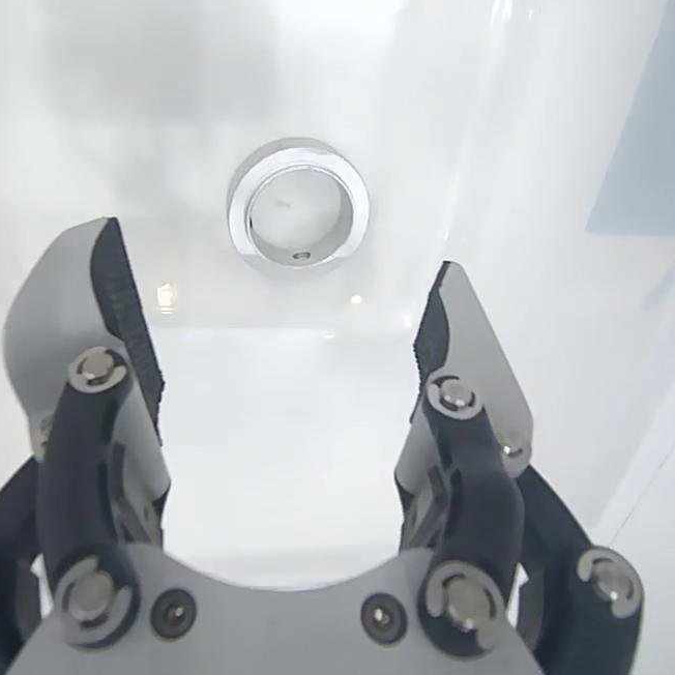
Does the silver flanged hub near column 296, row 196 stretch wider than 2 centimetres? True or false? True.
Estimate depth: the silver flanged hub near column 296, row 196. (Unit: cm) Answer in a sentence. I'd say 18 centimetres.
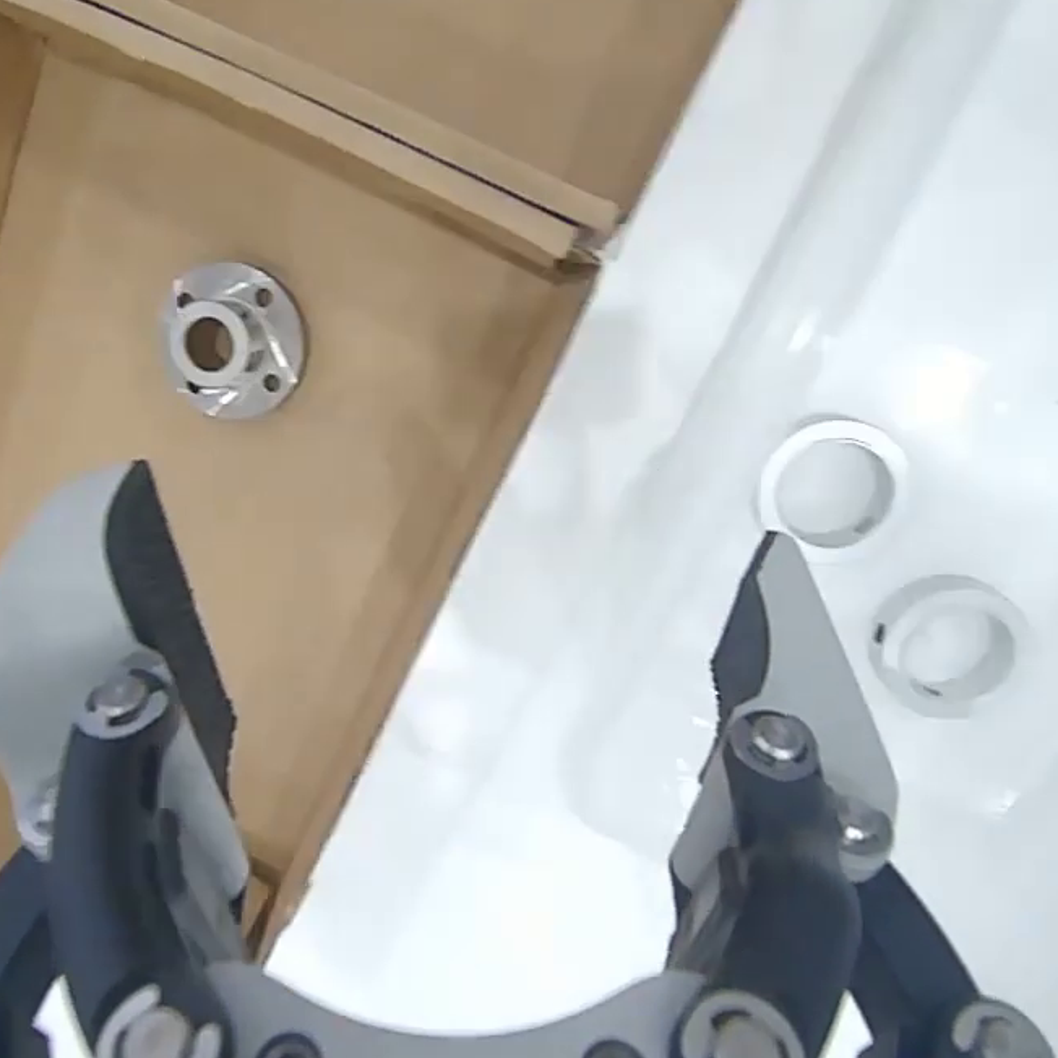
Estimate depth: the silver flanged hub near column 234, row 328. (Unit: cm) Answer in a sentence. I'd say 26 centimetres.
